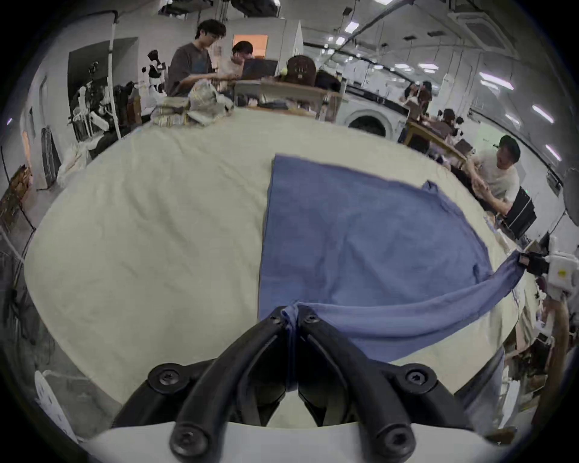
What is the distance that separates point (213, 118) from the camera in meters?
0.517

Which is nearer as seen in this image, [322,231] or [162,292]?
[162,292]

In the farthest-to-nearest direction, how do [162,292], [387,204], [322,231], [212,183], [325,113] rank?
[325,113] → [387,204] → [212,183] → [322,231] → [162,292]

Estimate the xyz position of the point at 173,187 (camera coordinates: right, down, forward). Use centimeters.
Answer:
(-20.7, -8.0, 25.6)

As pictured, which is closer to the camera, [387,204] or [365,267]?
[365,267]

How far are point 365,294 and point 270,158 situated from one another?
334 millimetres

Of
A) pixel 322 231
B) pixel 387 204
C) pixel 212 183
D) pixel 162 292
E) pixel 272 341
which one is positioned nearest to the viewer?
pixel 272 341

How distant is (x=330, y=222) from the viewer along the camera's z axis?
258mm

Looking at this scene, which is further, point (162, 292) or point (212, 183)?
point (212, 183)

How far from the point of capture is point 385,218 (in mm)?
292

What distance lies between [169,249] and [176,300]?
69 millimetres

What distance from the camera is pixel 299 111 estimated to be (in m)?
1.526

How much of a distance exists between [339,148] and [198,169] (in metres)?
0.429

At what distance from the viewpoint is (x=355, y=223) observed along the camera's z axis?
26.7 centimetres

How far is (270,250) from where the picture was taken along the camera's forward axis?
0.692 ft

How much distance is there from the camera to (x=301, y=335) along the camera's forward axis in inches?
3.21

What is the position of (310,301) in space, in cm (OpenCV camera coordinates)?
(2.2, 7.5, 17.5)

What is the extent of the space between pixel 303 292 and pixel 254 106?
1960 mm

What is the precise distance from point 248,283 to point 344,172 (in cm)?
31.4

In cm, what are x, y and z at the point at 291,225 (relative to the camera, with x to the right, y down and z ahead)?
(0.2, -0.9, 24.3)

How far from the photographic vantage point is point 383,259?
22.9 cm

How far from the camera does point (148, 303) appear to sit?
13.5cm

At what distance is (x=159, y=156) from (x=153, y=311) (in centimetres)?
37.4
